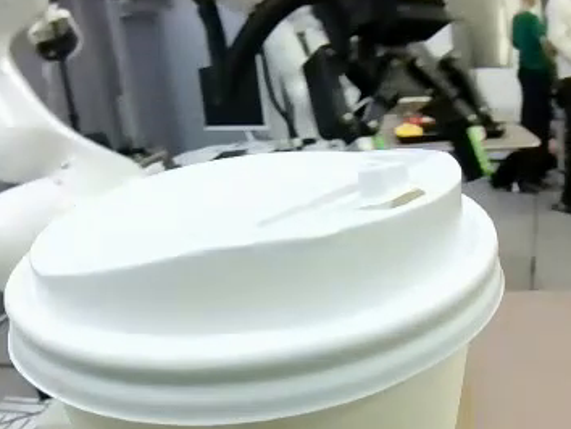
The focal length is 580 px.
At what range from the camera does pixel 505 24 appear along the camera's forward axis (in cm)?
571.2

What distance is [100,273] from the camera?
70 mm

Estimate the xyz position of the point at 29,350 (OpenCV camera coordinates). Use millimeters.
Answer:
(-36, 19, 76)

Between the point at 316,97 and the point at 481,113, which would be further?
the point at 481,113

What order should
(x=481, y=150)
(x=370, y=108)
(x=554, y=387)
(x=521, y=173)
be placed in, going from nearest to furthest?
1. (x=370, y=108)
2. (x=481, y=150)
3. (x=554, y=387)
4. (x=521, y=173)

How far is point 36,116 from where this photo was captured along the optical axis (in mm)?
628

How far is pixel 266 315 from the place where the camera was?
0.067 meters

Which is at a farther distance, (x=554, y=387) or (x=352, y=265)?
(x=554, y=387)

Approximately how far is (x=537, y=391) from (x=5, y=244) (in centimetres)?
57.3

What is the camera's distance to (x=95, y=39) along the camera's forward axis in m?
4.141

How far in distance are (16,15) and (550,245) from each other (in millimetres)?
3328

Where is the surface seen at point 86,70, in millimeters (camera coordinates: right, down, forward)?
(-1432, -1087, 4065)

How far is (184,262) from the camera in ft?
0.220

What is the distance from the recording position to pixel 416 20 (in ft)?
1.252

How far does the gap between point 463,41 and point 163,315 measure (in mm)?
6438

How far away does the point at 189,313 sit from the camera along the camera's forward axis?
0.068 meters

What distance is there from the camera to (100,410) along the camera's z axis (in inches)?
2.72

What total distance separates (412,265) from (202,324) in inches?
1.06

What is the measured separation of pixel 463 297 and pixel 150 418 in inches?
1.68

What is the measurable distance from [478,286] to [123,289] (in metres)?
0.047

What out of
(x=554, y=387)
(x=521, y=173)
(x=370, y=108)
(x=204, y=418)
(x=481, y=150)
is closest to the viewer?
(x=204, y=418)

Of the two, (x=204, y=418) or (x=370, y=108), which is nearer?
(x=204, y=418)

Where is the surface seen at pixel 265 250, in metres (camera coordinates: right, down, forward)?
(-0.002, 0.004, 0.067)
